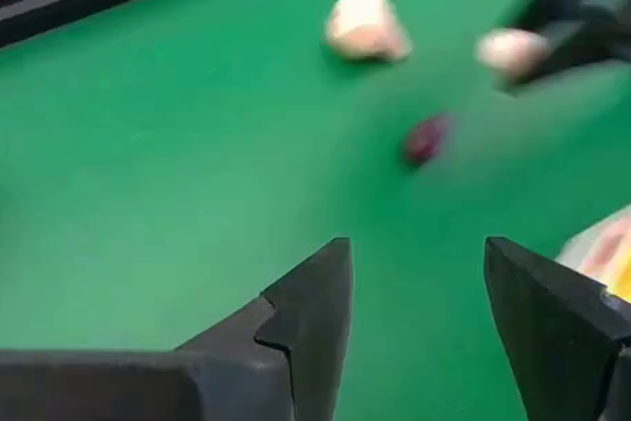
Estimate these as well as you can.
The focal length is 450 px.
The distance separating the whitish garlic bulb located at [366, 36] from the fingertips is 24.2 cm.
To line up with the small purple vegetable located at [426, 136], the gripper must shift right.
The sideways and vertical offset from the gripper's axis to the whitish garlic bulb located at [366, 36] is 1.9 cm to the left and 4.8 cm up.
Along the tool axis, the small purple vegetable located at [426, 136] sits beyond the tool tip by 20.4 cm.
